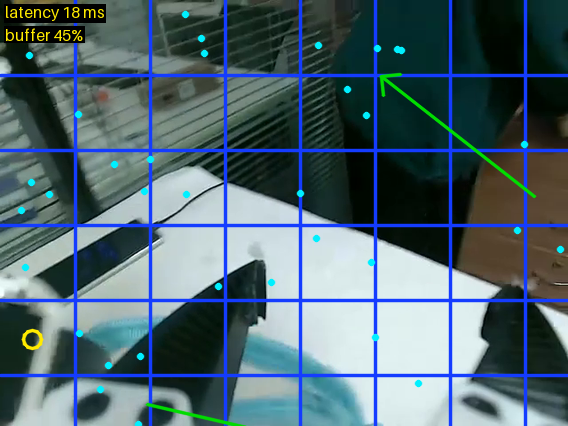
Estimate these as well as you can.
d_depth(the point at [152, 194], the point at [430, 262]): 17.6 centimetres
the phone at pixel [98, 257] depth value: 52.0 centimetres
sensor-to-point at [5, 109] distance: 54.4 centimetres
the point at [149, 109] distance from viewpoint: 70.8 centimetres
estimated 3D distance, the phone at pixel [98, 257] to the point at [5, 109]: 24.5 centimetres
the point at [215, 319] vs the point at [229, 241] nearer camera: the point at [215, 319]
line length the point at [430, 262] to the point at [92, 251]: 42.9 centimetres
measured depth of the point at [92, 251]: 53.2 centimetres
